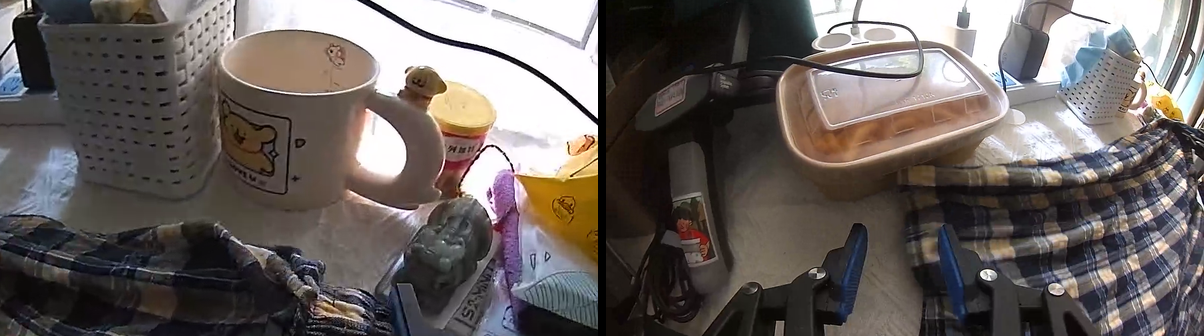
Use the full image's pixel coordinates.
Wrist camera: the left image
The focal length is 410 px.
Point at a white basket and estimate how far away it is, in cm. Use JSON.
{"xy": [143, 97], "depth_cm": 19.4}
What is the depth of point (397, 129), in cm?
22.1
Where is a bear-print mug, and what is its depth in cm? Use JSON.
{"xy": [296, 124], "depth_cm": 20.8}
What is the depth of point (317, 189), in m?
0.24
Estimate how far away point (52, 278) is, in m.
0.14
